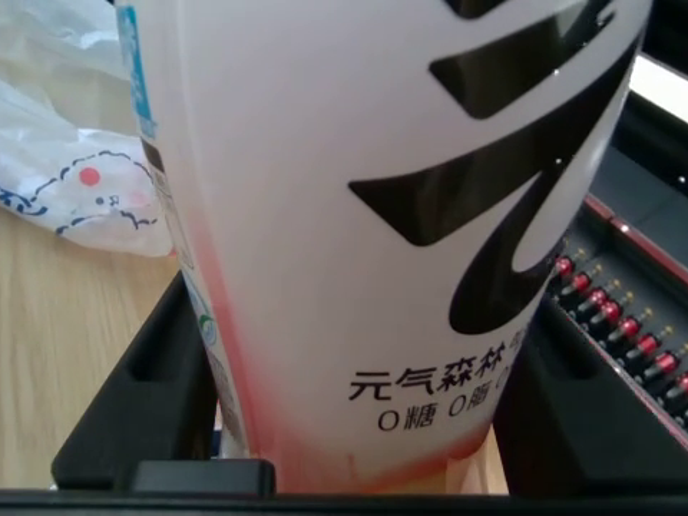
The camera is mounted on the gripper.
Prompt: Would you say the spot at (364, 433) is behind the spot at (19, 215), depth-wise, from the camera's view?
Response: No

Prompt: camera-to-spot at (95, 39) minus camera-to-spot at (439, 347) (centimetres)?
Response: 32.9

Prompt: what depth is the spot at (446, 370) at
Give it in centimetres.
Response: 7.3

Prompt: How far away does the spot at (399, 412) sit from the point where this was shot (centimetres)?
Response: 7.5

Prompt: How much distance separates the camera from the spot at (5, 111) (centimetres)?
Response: 26.6

